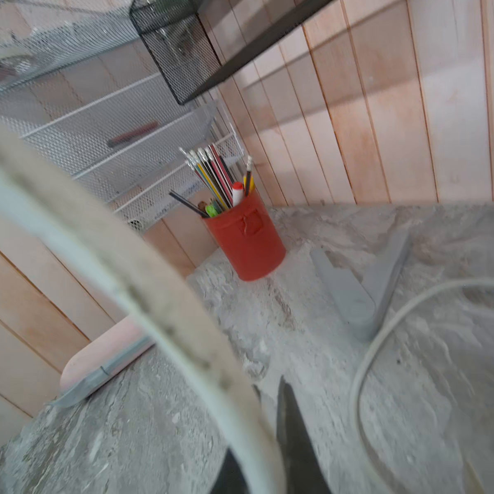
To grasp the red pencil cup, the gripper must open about 8.4 cm.
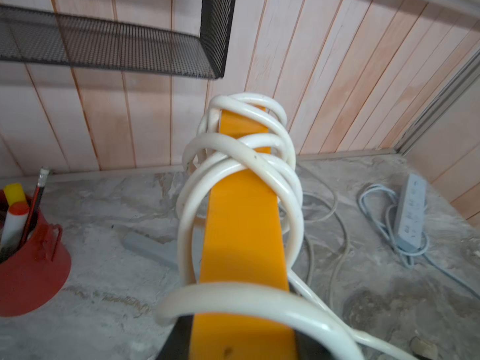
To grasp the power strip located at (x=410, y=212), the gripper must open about 6.3 cm.
